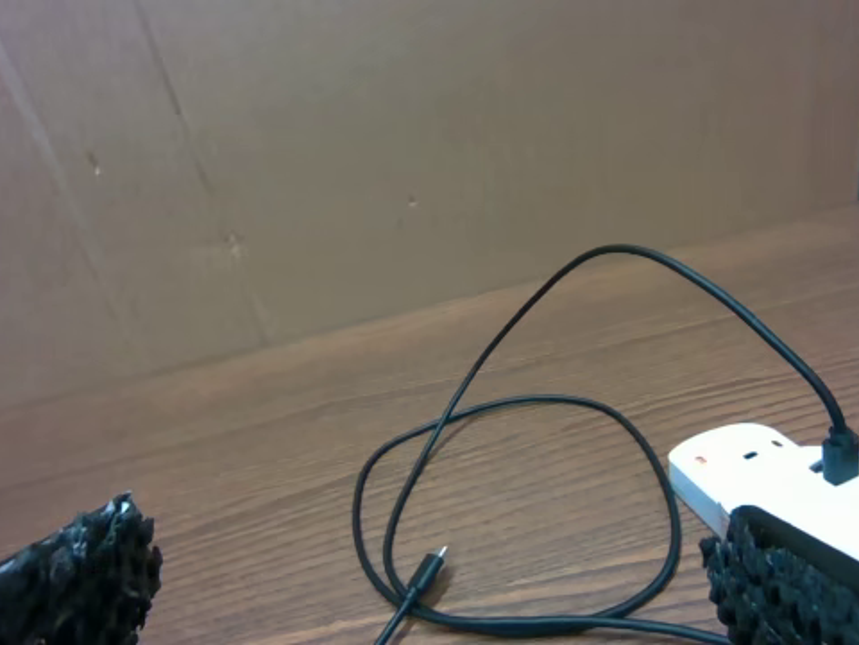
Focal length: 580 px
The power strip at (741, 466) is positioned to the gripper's right.
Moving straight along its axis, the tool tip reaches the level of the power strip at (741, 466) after 17.0 cm.
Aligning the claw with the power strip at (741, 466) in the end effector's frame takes 15.3 cm right and 12.2 cm down.
